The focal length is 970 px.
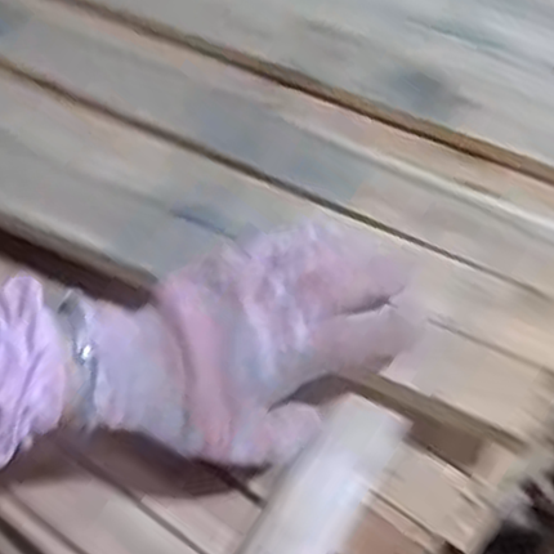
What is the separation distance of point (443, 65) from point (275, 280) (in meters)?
0.20

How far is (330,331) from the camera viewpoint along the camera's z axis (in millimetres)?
491

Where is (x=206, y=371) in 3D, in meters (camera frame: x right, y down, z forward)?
(-0.035, 0.047, 0.477)

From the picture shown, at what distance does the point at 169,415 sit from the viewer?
48.4cm

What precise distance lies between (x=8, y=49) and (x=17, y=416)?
0.920 feet

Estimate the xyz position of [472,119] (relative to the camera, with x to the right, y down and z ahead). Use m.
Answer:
(0.123, -0.099, 0.613)

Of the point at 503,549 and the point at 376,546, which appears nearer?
the point at 376,546

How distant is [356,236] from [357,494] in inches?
5.81

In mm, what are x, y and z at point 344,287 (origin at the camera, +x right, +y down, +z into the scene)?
(35, 6, 502)

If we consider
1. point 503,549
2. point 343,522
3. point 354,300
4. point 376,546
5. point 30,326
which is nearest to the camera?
point 30,326

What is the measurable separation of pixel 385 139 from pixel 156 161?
0.14 m

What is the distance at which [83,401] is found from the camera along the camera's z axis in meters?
0.47

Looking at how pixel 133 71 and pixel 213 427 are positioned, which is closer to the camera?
pixel 213 427

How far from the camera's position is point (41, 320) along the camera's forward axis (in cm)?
45.6

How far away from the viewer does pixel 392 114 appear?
0.62 meters

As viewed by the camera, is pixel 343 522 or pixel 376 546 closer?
pixel 343 522

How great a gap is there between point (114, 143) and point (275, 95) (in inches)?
4.27

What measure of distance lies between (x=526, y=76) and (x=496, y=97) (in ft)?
0.07

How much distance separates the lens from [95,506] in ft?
1.88

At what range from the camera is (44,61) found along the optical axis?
62.8cm

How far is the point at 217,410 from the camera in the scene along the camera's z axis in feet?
1.58

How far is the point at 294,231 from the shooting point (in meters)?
0.53

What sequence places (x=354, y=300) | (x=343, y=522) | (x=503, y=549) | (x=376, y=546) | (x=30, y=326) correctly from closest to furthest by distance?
1. (x=30, y=326)
2. (x=354, y=300)
3. (x=343, y=522)
4. (x=376, y=546)
5. (x=503, y=549)
